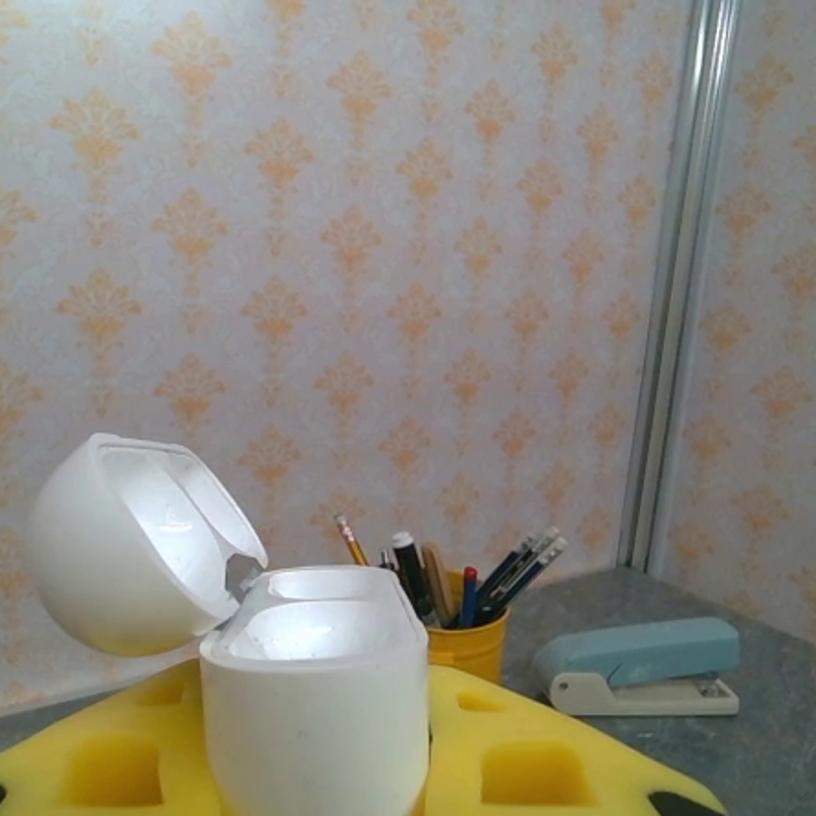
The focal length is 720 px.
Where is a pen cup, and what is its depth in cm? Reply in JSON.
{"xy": [474, 650], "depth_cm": 42.4}
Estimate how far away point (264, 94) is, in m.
0.55
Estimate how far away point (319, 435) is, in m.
0.64
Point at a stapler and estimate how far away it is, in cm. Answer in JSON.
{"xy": [661, 668], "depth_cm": 53.5}
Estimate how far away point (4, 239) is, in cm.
48.7
